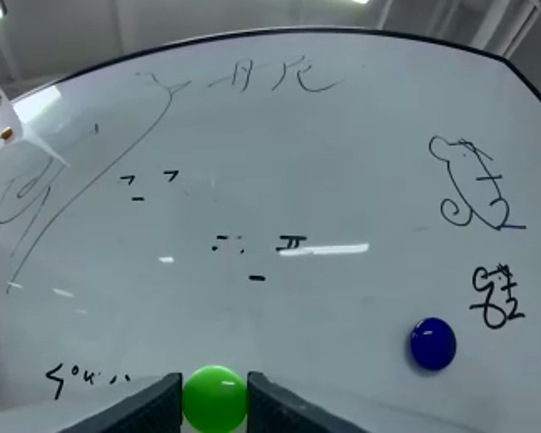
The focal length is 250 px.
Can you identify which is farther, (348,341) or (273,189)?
(273,189)

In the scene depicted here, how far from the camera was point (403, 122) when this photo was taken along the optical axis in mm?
240

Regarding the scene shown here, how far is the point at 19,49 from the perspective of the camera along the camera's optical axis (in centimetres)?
157.0

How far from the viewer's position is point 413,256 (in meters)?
0.162

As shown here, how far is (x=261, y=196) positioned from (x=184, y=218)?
6.1 centimetres

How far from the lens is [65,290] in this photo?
0.151 meters

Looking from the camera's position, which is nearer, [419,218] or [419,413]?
[419,413]

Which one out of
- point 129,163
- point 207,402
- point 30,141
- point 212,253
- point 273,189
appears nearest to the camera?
point 207,402

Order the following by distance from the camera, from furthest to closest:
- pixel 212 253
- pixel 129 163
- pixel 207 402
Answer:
pixel 129 163, pixel 212 253, pixel 207 402

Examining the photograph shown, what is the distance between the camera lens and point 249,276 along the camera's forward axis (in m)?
0.157

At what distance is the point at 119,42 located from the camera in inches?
70.61

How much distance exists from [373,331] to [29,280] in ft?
0.897

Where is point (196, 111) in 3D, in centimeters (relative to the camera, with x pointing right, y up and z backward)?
(-7.9, 11.9, -26.5)

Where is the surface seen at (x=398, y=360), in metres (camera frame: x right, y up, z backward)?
(0.076, -0.078, -0.126)

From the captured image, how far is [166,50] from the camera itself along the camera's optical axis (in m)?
0.386

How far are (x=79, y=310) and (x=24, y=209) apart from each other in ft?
0.554

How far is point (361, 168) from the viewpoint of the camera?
8.14 inches

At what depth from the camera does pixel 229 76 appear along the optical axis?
0.304 m

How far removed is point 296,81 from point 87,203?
264 mm

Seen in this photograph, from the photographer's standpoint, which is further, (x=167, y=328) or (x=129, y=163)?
(x=129, y=163)

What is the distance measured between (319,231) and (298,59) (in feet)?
0.870

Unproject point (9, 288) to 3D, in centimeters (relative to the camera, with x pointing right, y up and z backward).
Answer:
(-23.8, -6.1, -15.0)

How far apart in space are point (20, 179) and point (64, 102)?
7.35 inches
